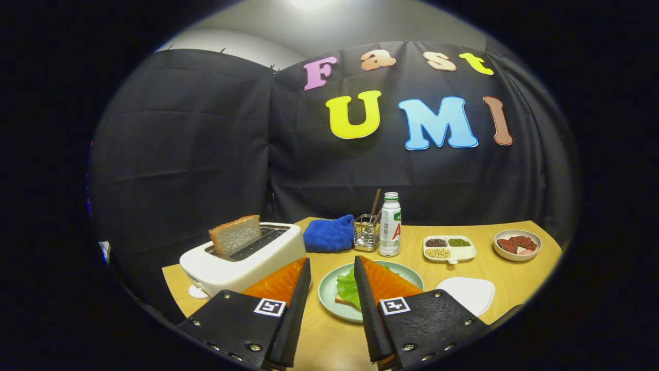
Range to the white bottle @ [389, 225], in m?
0.414
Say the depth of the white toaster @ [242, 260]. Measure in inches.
6.6
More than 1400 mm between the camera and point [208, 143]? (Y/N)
N.
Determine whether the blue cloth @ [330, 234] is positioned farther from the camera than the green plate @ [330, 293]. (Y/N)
Y.
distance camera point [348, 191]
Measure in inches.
33.8
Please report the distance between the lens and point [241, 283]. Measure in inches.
5.3
